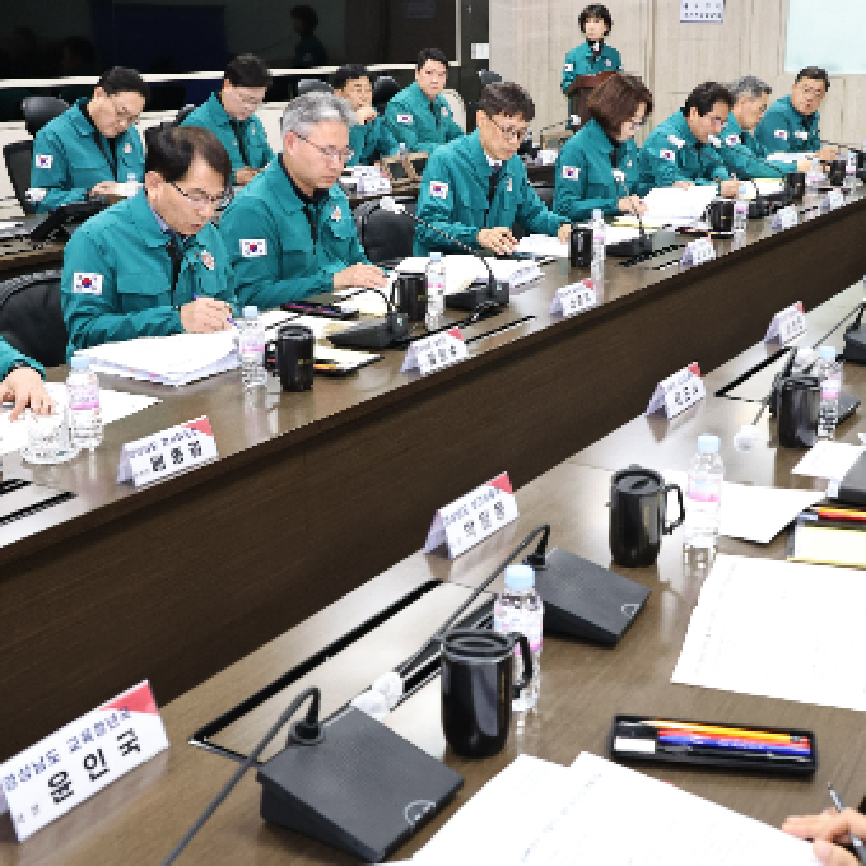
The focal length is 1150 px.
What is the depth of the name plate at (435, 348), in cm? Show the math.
Edges: (401, 367), (464, 343)
Real span ≈ 14.7 cm
Apparent span = √((464 − 401)² + (367 − 343)²) = 67 px
Distance = focal length × real span ÷ apparent span = 1150 × 14.7 ÷ 67 = 252.3 cm
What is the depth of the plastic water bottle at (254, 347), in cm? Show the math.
Edges: (250, 305), (254, 388)
Real span ≈ 17.3 cm
Apparent span = √((254 − 250)² + (388 − 305)²) = 83 px
Distance = focal length × real span ÷ apparent span = 1150 × 17.3 ÷ 83 = 239.7 cm
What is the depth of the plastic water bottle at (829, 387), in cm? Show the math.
Edges: (829, 345), (829, 439)
Real span ≈ 18.2 cm
Apparent span = 439 − 345 = 94 px
Distance = focal length × real span ÷ apparent span = 1150 × 18.2 ÷ 94 = 222.7 cm
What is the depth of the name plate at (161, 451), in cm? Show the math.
Edges: (117, 473), (214, 438)
Real span ≈ 17.1 cm
Apparent span = √((214 − 117)² + (473 − 438)²) = 103 px
Distance = focal length × real span ÷ apparent span = 1150 × 17.1 ÷ 103 = 190.9 cm
